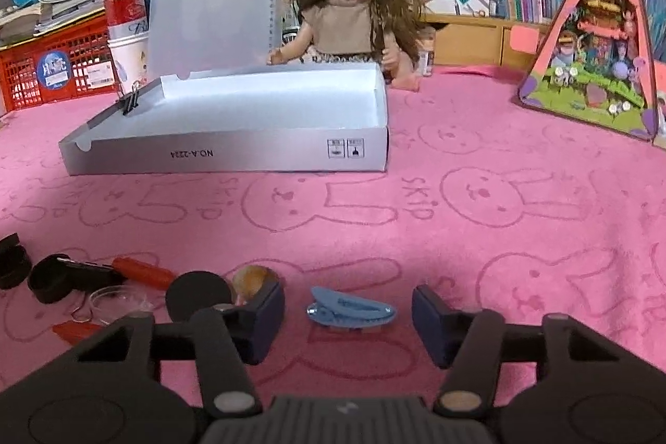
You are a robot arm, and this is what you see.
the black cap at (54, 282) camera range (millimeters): 174
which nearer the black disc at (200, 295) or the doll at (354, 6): black disc
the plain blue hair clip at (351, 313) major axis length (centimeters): 3.7
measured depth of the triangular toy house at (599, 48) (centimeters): 35.6
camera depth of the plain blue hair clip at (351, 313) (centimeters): 16.2
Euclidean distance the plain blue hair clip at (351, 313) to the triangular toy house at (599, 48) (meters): 0.411
